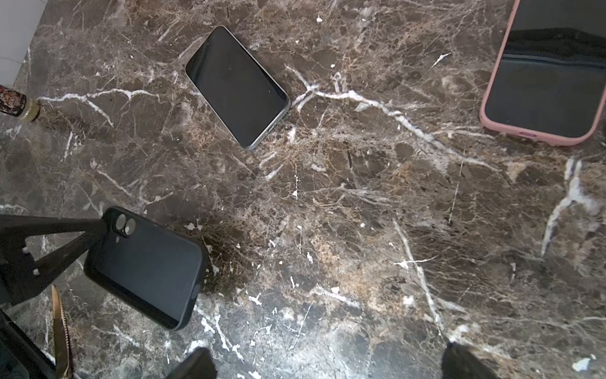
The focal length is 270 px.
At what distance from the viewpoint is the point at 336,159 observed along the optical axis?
0.255 meters

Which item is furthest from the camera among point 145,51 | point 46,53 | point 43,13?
point 43,13

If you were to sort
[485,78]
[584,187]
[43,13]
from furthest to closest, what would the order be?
[43,13]
[485,78]
[584,187]

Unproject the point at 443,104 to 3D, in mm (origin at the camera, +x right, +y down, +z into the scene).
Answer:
(121, -67, 224)

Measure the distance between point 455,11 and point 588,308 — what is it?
0.793ft

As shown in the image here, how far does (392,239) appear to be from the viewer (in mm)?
218

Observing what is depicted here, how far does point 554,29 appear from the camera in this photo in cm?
19.1

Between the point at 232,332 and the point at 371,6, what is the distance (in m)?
0.331

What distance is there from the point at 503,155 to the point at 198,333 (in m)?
0.317

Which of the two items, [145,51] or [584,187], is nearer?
[584,187]

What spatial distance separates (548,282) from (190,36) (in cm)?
45.1

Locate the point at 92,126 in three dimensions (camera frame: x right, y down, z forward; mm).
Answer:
(-297, -82, 425)

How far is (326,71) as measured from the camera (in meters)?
0.281

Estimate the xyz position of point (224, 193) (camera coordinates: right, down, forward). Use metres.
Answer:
(-0.083, 0.006, 0.301)

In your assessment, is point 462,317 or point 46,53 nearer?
point 462,317

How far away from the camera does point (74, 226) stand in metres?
0.284

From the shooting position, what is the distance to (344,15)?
286 mm

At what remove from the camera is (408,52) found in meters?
0.248

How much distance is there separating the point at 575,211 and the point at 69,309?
0.539 m

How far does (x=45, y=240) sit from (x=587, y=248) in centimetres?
60.9

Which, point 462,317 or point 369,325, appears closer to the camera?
point 462,317

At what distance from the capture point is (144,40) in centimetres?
41.6

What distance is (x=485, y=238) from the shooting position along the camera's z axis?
18.9 cm
